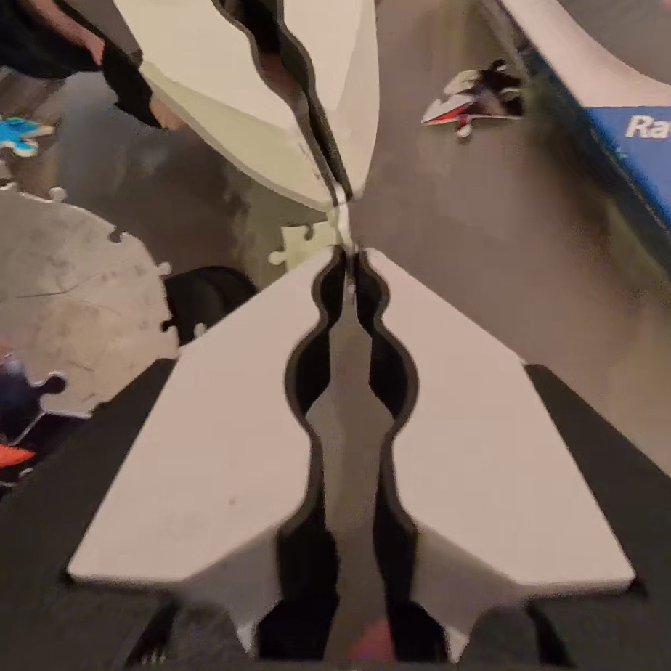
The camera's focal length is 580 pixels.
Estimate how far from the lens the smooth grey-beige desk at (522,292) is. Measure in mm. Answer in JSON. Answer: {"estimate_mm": 178}
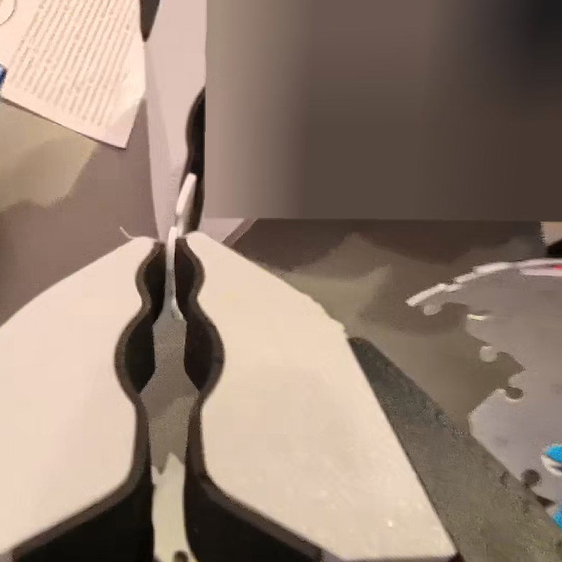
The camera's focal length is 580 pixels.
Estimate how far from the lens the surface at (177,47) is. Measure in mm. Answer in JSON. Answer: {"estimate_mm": 160}
